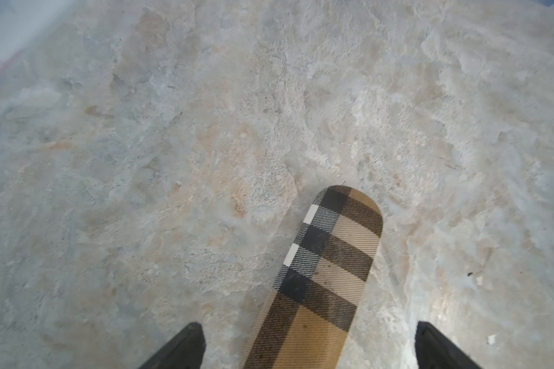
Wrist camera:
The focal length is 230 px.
Find the depth of the case at pixel column 325, row 276.
A) 11.6 centimeters
B) 16.3 centimeters
Answer:
B) 16.3 centimeters
For this frame, decide whether the end effector is aligned with the case at pixel column 325, row 276 to within 2 centimeters.
A) Yes
B) No
Answer:
B) No
